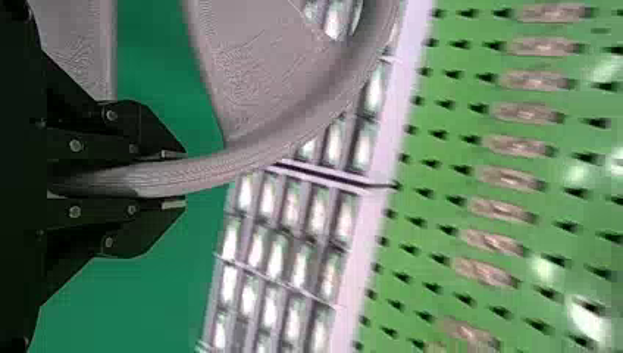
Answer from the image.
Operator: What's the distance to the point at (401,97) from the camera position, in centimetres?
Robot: 47.7 centimetres
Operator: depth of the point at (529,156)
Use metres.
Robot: 0.465 metres
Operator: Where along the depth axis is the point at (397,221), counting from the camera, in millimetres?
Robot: 549 millimetres
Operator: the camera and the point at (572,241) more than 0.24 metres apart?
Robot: yep
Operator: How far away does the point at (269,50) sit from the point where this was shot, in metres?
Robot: 0.152 metres
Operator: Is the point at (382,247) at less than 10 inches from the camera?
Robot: nope
